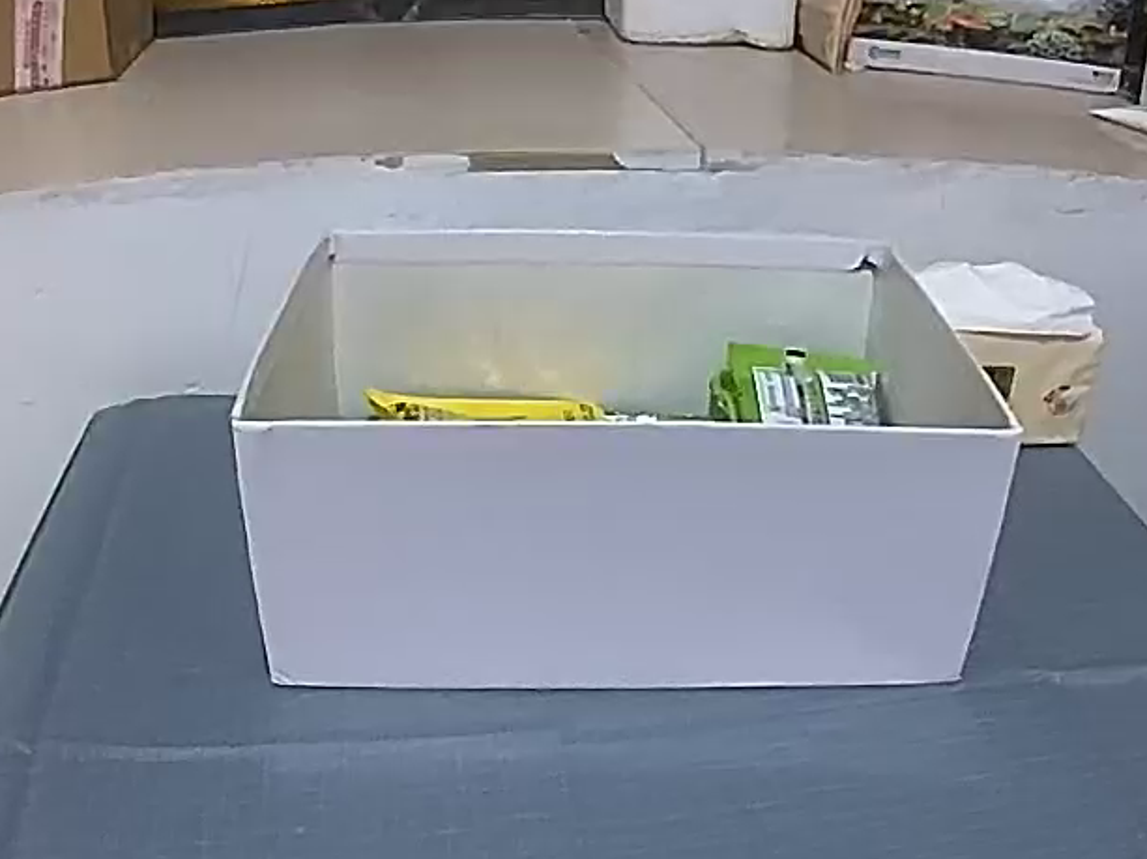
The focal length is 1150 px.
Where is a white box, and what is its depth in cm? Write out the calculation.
Location: (416, 556)
Endpoints: (238, 460), (1016, 460)
Size in the image = 1016 − 238 = 778 px
Physical size ≈ 28.0 cm
Depth = focal length × physical size ÷ size in the image = 1150 × 28.0 ÷ 778 = 41.4 cm
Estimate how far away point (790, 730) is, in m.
0.440
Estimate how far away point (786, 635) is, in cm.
44.3
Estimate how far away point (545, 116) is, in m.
0.729
